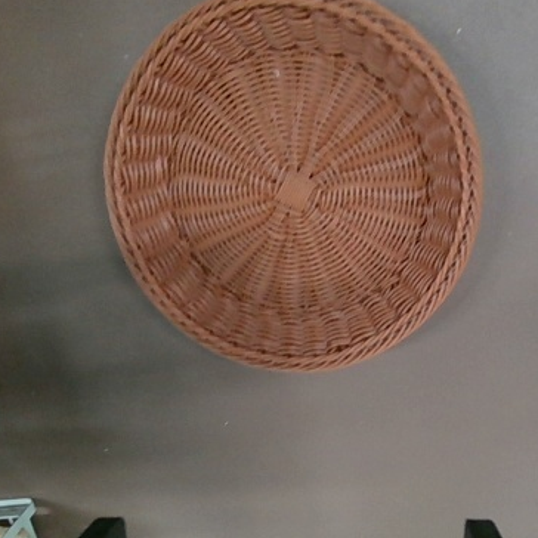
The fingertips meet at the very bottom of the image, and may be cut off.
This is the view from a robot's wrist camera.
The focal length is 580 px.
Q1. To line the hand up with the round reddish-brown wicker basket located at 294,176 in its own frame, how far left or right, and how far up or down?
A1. Left: 1.0 inches and up: 5.4 inches

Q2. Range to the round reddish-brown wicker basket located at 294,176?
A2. Around 18.8 inches

